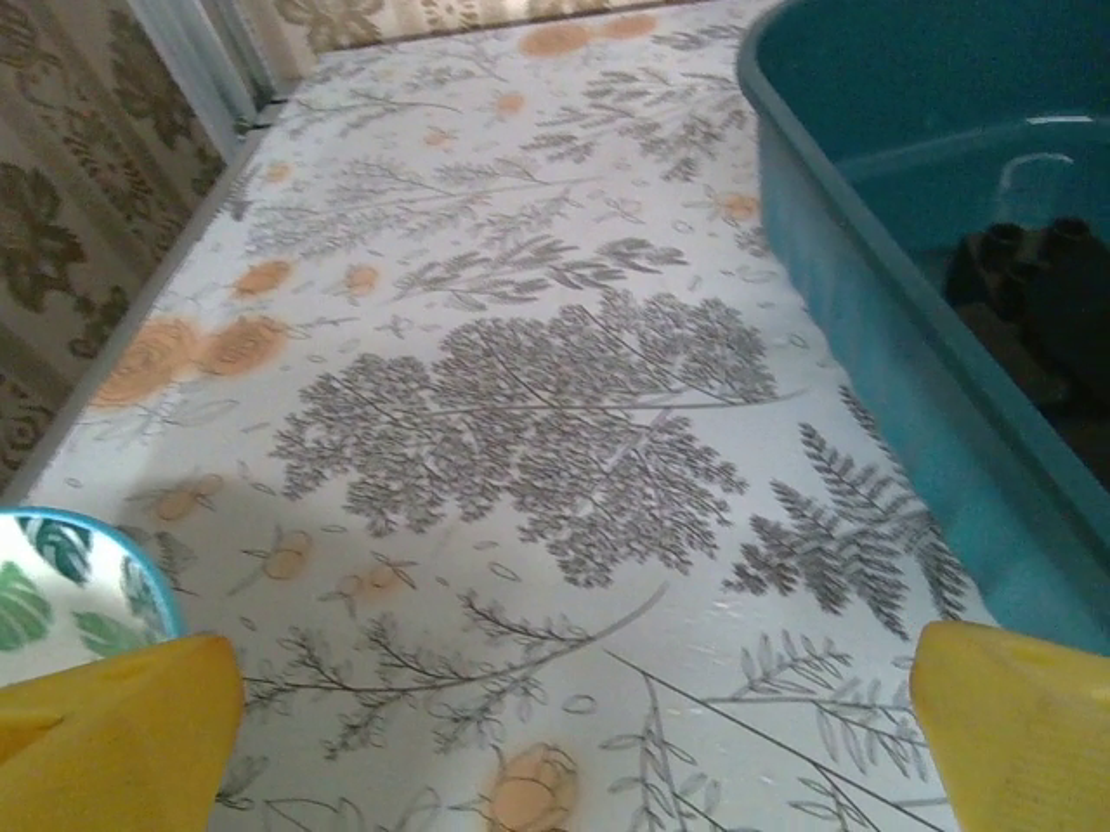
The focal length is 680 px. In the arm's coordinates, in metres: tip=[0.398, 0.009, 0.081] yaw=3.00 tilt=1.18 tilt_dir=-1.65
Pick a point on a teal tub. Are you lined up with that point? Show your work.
Teal tub: pixel (902, 347)
Where the gripper would land if lowered vertically: (618, 778)
Gap right in the image ≈ 0.067 m
Gap up in the image ≈ 0.064 m
Image right, in the arm's axes = (cos(yaw), sin(yaw)) = (cos(3.00), sin(3.00)) = (-0.990, 0.141)
Image up, in the arm's axes = (-sin(yaw), cos(yaw)) = (-0.141, -0.990)
Move = gap right × image right + gap up × image up = 0.067 × (-0.990, 0.141) + 0.064 × (-0.141, -0.990) = (-0.075, -0.054) m
Target = tip + move = (0.398, 0.009) + (-0.075, -0.054) = (0.323, -0.045) m
Length of the move = √((-0.075)² + (-0.054)²) = 0.092 m
Lined up (within 0.02 m)? 0.092 ≥ 0.02, so no
